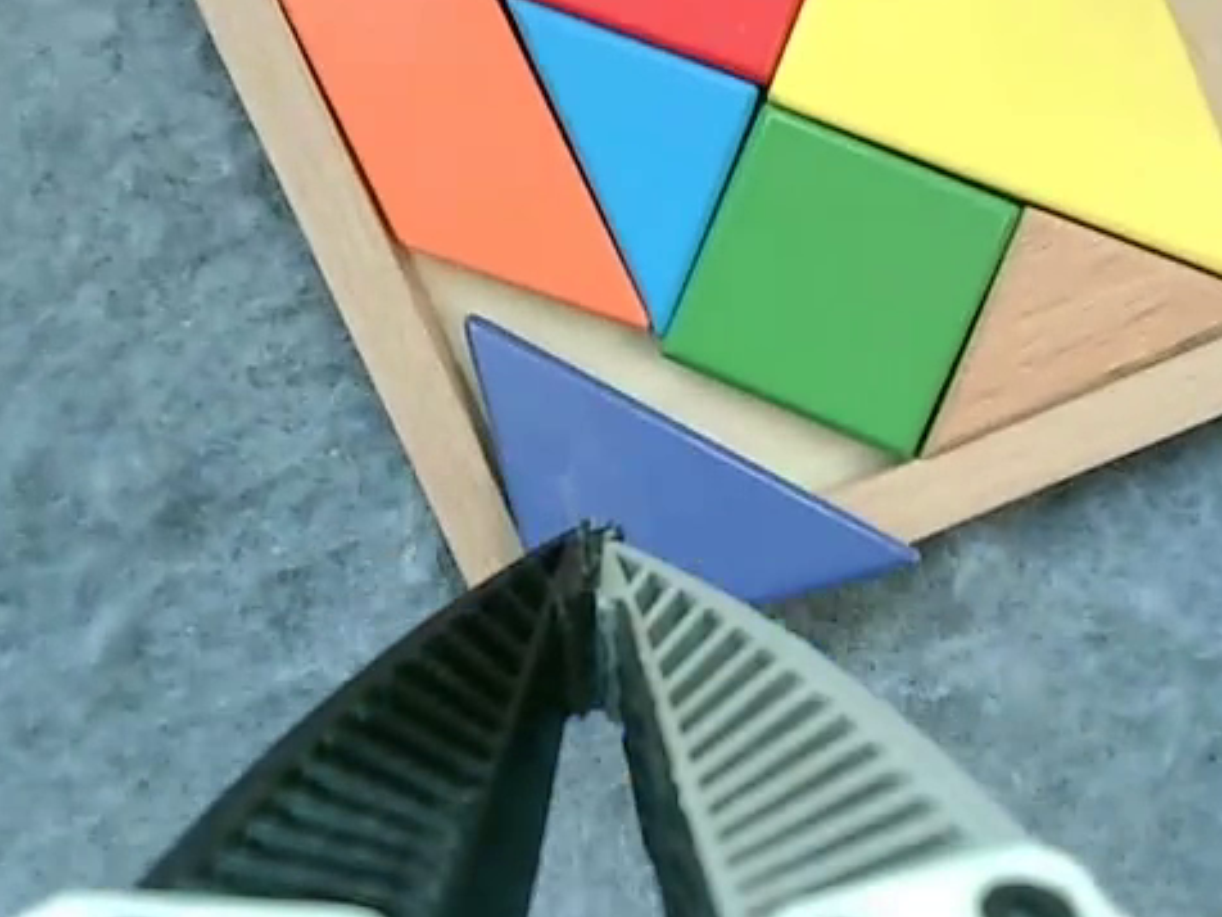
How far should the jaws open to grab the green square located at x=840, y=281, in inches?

About 1.4 inches.

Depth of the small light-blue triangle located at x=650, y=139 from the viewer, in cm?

Close to 14.8 centimetres.

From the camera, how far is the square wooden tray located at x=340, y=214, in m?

Approximately 0.153 metres.

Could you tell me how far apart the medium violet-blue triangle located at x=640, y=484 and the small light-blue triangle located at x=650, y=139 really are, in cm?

roughly 4.4 centimetres

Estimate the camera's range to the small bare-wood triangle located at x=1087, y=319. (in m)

0.145 metres from the camera.

